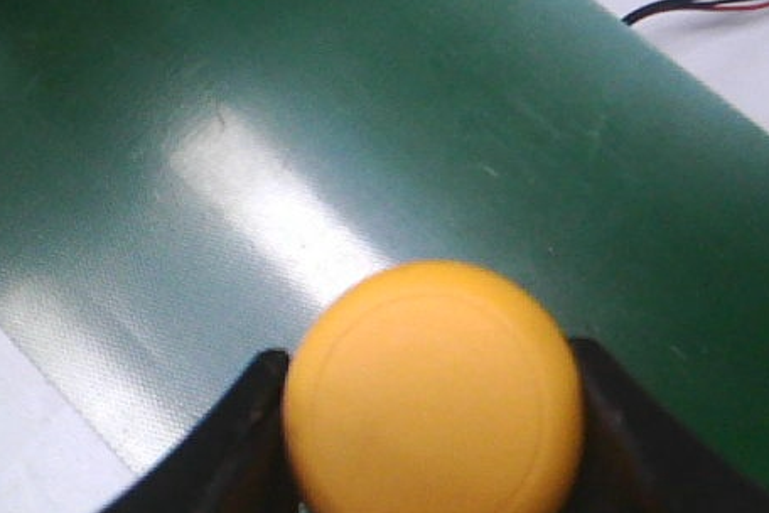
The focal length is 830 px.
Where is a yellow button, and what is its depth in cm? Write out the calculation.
Pixel: (435, 429)
Edges: (285, 421), (580, 421)
Size in pixels = 580 − 285 = 295 px
Real size ≈ 3.5 cm
Distance from the camera = focal length × real size / size in pixels = 830 × 3.5 / 295 = 9.8 cm
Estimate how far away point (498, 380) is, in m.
0.098
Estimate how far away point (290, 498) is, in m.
0.103
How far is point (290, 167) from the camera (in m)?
0.195
